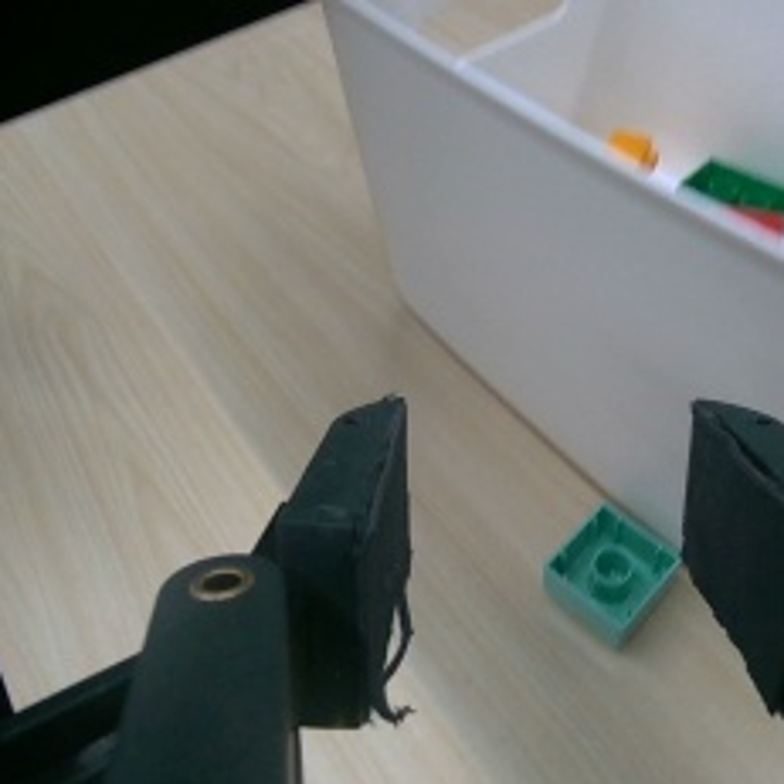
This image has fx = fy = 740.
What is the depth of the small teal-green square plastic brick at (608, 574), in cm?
23.8
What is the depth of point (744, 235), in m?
0.13
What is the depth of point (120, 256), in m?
0.38
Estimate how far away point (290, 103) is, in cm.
45.2
